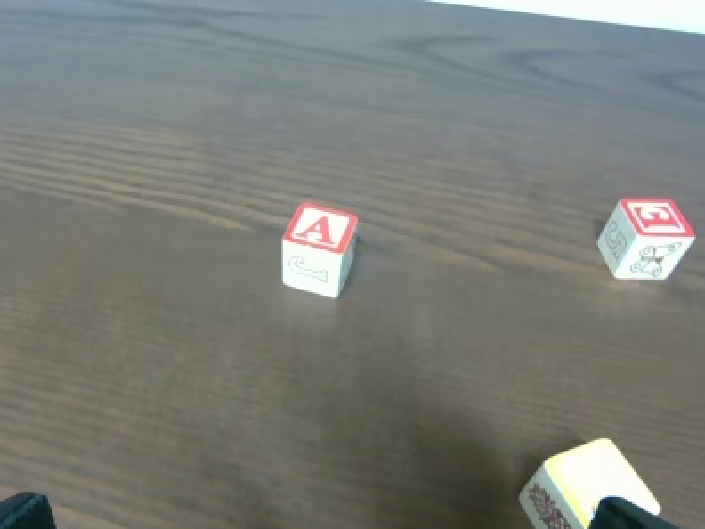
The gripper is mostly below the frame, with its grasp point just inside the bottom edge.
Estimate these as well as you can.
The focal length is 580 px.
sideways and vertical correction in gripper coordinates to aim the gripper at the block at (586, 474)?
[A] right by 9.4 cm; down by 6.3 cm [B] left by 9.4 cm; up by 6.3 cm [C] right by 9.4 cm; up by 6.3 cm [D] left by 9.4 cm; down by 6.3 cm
[A]
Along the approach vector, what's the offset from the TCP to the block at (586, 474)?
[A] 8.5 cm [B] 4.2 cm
[A]
